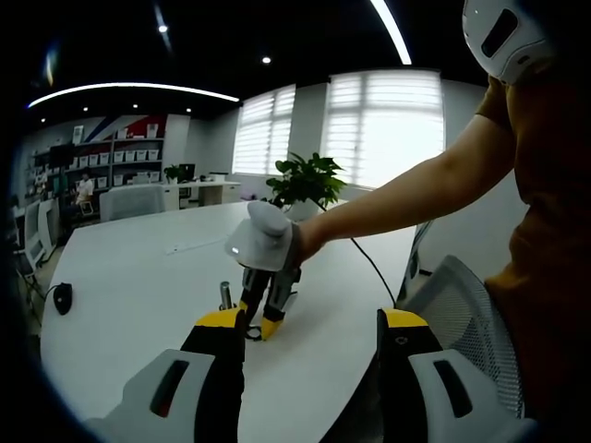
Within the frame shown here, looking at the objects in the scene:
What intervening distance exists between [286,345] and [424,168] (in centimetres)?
33.2

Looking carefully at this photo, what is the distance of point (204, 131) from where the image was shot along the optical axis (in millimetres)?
3963

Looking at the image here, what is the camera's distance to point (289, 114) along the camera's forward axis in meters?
2.803

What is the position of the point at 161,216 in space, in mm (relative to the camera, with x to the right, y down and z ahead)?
(-746, -48, 841)

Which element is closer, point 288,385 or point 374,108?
point 288,385

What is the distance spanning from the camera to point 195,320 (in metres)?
0.272

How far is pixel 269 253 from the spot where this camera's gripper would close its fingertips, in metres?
0.108

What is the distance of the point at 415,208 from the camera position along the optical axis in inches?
9.04

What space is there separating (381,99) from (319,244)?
2455 mm

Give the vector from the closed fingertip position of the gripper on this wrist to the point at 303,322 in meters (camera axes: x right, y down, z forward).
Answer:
(-0.001, 0.115, 0.203)

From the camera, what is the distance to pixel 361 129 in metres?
2.142

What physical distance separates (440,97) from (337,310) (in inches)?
97.43

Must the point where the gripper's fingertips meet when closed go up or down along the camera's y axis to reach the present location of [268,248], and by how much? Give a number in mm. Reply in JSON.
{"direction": "up", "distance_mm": 33}

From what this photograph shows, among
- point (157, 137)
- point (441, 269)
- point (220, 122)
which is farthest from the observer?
point (220, 122)

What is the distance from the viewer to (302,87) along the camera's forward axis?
2.497 m

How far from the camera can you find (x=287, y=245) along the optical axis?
22.7 centimetres

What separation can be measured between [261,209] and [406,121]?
233.3cm

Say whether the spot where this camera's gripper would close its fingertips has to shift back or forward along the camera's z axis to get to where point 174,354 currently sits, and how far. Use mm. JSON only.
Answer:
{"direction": "back", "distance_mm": 61}

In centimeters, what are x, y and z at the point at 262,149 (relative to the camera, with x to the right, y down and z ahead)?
(-69.9, -136.5, 325.5)

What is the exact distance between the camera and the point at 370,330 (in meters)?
0.302

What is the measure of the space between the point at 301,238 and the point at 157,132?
13.939 feet

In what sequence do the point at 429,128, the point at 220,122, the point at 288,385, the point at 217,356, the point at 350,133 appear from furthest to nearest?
the point at 220,122, the point at 350,133, the point at 429,128, the point at 288,385, the point at 217,356

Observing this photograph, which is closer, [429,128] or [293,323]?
[293,323]

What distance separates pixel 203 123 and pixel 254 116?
163.2 centimetres

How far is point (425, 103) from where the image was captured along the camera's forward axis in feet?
5.199

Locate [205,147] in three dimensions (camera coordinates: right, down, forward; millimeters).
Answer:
(-2409, -1957, 4178)

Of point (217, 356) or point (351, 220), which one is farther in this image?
point (351, 220)
